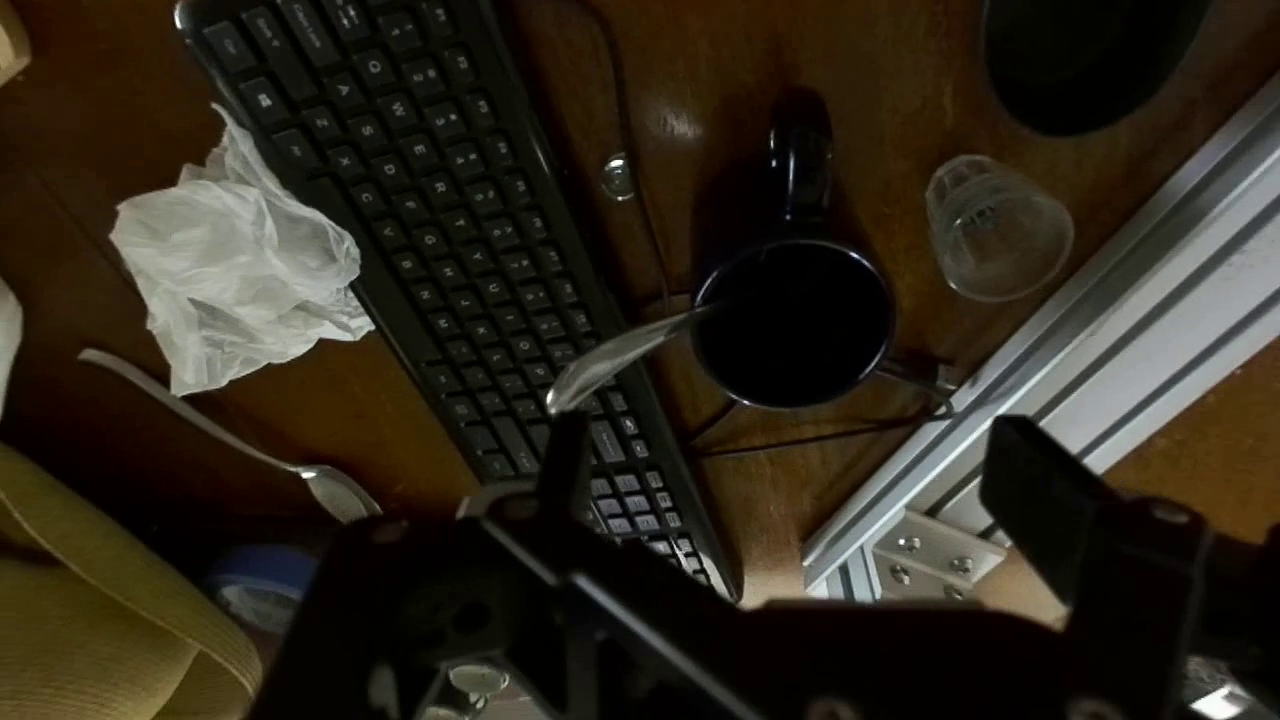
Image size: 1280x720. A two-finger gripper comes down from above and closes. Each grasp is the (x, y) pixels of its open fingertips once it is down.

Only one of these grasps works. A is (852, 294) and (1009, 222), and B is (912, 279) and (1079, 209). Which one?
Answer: B

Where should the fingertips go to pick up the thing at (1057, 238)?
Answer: [[920, 278], [1075, 188]]

